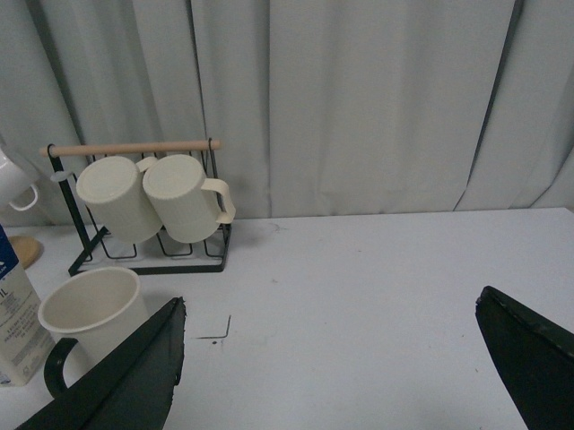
I need to know whether the cup near (178, 188) is less than 69 cm from the hand's fingertips. Format: JSON Answer: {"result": true}
